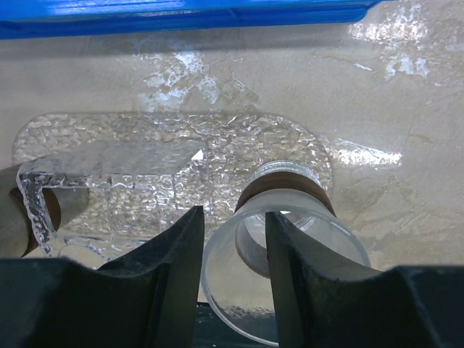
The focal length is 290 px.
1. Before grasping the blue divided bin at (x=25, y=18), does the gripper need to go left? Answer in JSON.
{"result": true}
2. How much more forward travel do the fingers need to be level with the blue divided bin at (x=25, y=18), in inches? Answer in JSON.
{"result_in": 2.7}
